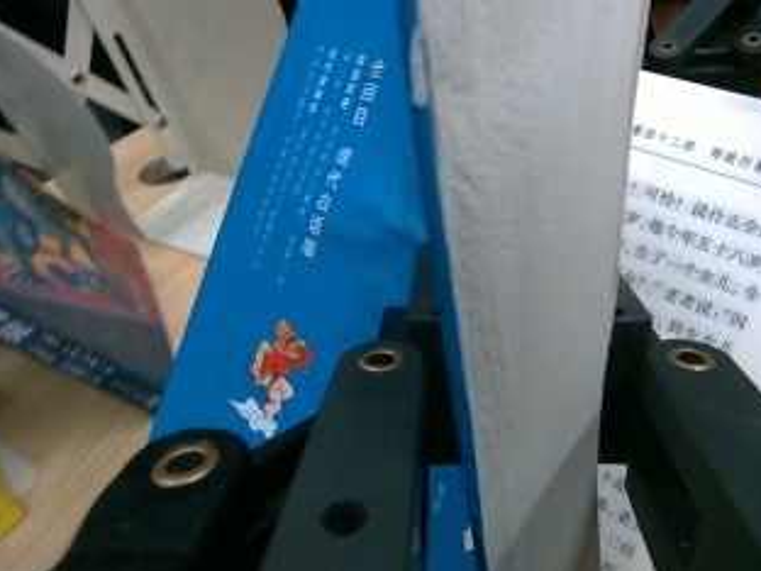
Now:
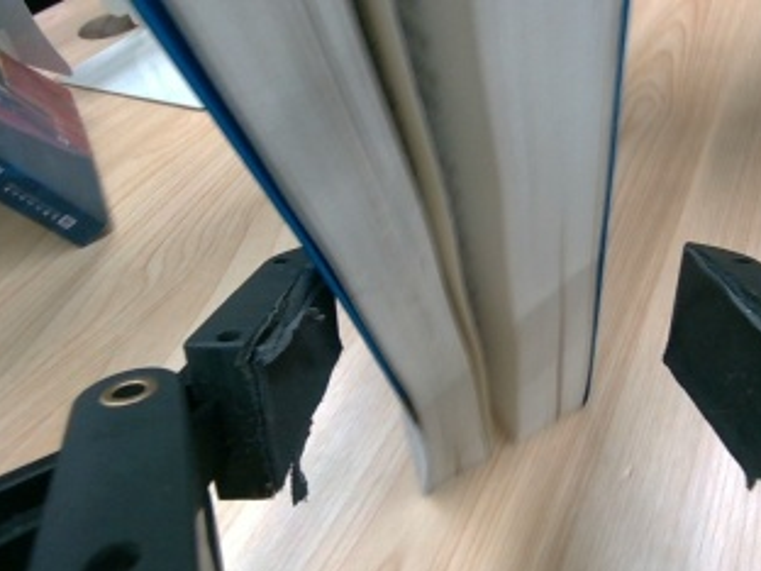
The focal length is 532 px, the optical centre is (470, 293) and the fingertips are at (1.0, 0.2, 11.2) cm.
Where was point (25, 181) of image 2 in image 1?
[126, 375]
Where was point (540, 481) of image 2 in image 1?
out of view
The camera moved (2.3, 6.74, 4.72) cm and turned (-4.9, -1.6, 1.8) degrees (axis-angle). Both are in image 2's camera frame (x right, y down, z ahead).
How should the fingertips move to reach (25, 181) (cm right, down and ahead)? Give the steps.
Same point in image 1: (126, 375)
Lens distortion: small
Corrected for the turn = (126, 375) rotated by (4.9, 1.6, -1.8) degrees = (152, 338)
Disparity in y = 338 - 181 = 157 px
Pixels from centre = 338 - 293 = 45 px
Depth = (focal length × move down - pixels from centre × move ahead) / disparity = (532 × 6.74 - 45 × 4.72) / 157 = (3585.68 - 212.4) / 157 = 3373.28 / 157 = 21.5 cm
Right of the camera ≈ -18.2 cm
Down from the camera ≈ -4.6 cm
Offset = (right, down, depth) - fingertips = (-18.2, -4.6, 21.5) - (1.0, 0.2, 11.2) = (-19.2, -4.8, 10.3) cm
Would the fingertips close on that exact spot? no
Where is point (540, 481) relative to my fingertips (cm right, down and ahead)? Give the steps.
Same point in image 1: out of view, so can't triangulate
Depth by eye ≈ 15.6 cm
Right of the camera = (x - centre x) × depth / focal length = (540 - 470) × 15.6 / 532 = 2.1 cm
Down from the camera = (y - centre y) × depth / focal length = (481 - 293) × 15.6 / 532 = 5.5 cm
Offset = (right, down, depth) - fingertips = (2.1, 5.5, 15.6) - (1.0, 0.2, 11.2) = (1.1, 5.3, 4.4) cm
Would the fingertips close on that exact spot? no
